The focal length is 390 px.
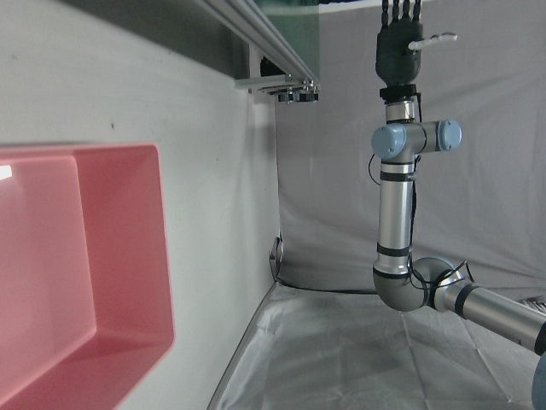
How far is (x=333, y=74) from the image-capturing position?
137.1 cm

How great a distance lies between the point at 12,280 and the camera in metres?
0.371

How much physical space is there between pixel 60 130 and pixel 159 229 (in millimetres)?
152

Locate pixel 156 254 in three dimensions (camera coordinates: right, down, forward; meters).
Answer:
(-0.134, 0.056, 0.449)

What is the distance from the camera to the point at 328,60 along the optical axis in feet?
4.483

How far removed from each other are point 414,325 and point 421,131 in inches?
23.92

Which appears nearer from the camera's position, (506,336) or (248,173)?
(506,336)

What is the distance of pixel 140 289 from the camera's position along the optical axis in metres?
0.461

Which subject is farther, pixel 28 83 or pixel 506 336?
pixel 506 336

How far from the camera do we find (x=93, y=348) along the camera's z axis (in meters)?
0.449

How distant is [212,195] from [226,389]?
435 mm

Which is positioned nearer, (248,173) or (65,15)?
(65,15)

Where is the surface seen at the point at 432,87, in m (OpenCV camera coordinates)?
(0.529, -0.390, 1.310)

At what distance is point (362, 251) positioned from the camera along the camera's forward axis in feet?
4.799

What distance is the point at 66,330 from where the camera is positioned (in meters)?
0.435

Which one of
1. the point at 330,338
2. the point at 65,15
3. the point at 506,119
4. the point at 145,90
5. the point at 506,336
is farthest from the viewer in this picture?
the point at 506,119

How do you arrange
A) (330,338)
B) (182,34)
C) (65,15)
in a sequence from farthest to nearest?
(330,338), (182,34), (65,15)

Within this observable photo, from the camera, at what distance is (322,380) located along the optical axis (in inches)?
37.14

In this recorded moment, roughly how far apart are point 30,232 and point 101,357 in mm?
155

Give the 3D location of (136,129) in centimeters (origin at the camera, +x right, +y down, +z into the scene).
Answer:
(-20.1, -10.9, 57.2)

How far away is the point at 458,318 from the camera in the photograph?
3.994ft

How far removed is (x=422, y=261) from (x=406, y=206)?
0.715 feet

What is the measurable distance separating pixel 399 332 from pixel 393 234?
0.375m
